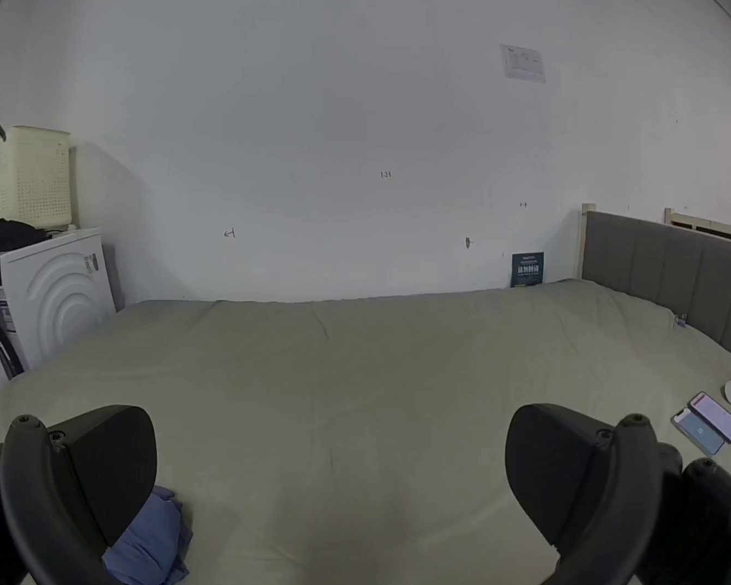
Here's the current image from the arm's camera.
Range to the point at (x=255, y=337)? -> around 88.1 centimeters
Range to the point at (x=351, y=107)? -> around 106.3 centimeters
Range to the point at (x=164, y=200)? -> around 111.6 centimeters
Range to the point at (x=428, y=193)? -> around 119.2 centimeters
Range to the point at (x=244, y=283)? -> around 125.4 centimeters
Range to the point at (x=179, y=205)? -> around 113.0 centimeters
